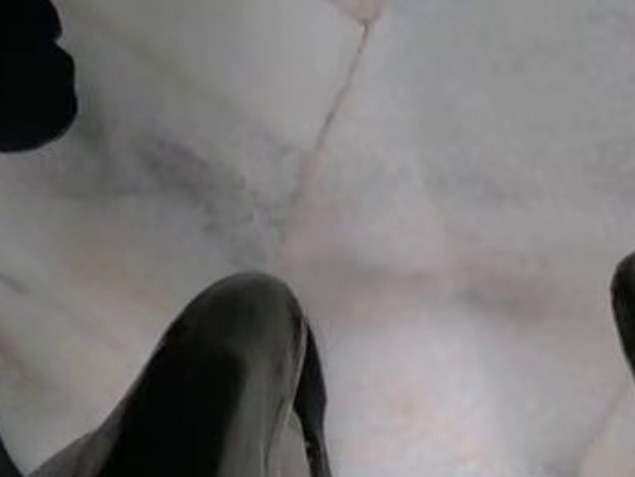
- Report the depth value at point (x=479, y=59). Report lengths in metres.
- 0.600 metres or so.
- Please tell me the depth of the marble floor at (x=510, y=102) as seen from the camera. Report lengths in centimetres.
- Around 60.1 centimetres.
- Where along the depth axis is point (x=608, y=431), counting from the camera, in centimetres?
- Maybe 61.2 centimetres.
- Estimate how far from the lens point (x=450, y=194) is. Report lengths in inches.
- It's roughly 23.8 inches from the lens.
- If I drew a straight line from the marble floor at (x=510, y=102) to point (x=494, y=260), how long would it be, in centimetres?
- Straight line: 12.7 centimetres.
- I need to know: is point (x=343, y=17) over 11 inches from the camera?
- yes
